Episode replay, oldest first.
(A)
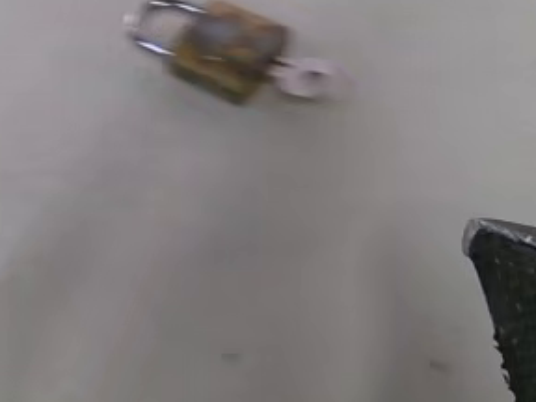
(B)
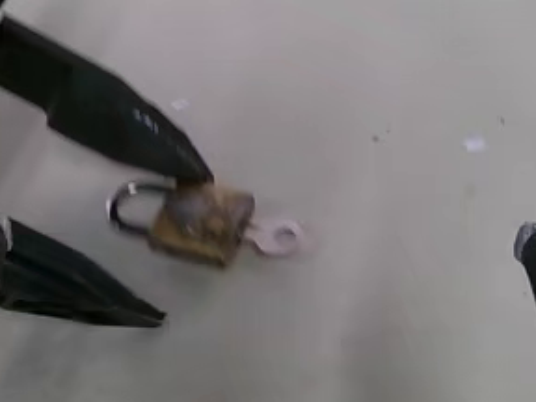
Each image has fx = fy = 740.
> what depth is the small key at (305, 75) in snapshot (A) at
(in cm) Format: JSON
{"estimate_cm": 17.2}
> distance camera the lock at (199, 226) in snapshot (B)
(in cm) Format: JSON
{"estimate_cm": 19.9}
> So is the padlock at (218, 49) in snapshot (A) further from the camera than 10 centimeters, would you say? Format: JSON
{"estimate": true}
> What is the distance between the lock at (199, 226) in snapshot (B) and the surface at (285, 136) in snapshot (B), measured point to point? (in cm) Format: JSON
{"estimate_cm": 4.4}
